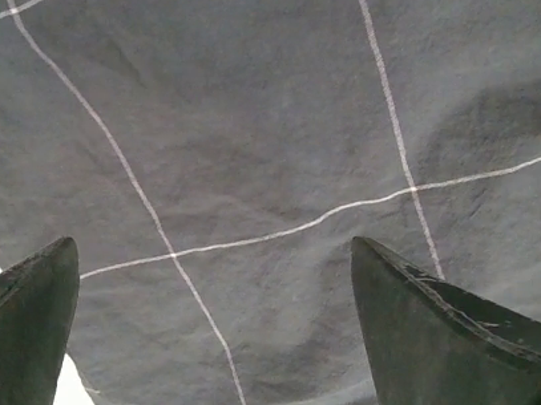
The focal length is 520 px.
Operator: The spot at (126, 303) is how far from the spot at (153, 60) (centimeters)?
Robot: ~9.9 centimeters
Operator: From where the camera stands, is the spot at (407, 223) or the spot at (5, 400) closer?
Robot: the spot at (5, 400)
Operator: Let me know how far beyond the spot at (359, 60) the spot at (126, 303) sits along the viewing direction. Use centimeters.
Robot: ~5.5 centimeters
